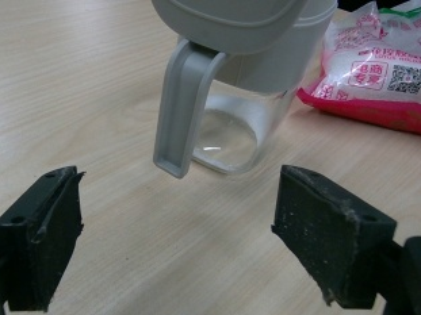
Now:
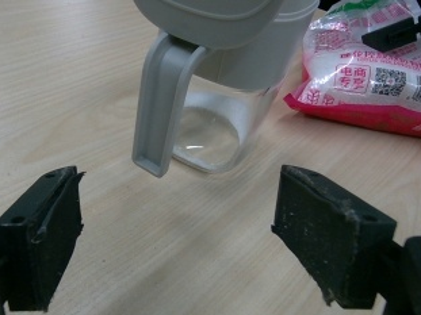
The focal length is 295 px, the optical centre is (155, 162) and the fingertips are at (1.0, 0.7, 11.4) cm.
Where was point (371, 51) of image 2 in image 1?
[390, 48]
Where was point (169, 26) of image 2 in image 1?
[190, 33]
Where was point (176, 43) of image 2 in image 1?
[197, 50]
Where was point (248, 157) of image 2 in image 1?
[266, 158]
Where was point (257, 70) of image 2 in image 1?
[276, 74]
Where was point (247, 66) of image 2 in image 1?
[265, 70]
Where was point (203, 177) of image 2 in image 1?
[222, 178]
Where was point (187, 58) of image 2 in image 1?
[208, 64]
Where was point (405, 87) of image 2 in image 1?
out of view
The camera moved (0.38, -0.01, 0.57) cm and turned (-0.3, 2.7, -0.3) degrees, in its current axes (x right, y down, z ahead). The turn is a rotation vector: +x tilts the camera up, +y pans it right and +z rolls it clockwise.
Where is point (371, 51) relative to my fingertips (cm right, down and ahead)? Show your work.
Match in image 1: (390, 48)
Lens distortion: small
Corrected for the turn = (390, 48) rotated by (0.3, -2.7, 0.3) degrees = (369, 51)
Disparity in x = 369 - 371 = -2 px, too small to triangulate
Depth by eye ≈ 24.7 cm
Right of the camera ≈ 18.3 cm
Down from the camera ≈ -9.5 cm
Offset = (right, down, depth) - fingertips = (18.3, -9.5, 24.7) - (1.0, 0.7, 11.4) = (17.3, -10.2, 13.3) cm
Between the fingers? no
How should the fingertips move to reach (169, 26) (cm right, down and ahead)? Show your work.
Match in image 1: (190, 33)
Lens distortion: small
Corrected for the turn = (190, 33) rotated by (0.3, -2.7, 0.3) degrees = (177, 32)
Disparity in x = 177 - 169 = 8 px, too small to triangulate
Depth by eye ≈ 12.5 cm
Right of the camera = (x - centre x) · depth / focal length = (169 - 155) · 12.5 / 295 = 0.6 cm
Down from the camera = (y - centre y) · depth / focal length = (26 - 162) · 12.5 / 295 = -5.8 cm
Offset = (right, down, depth) - fingertips = (0.6, -5.8, 12.5) - (1.0, 0.7, 11.4) = (-0.4, -6.5, 1.1) cm
Between the fingers? no
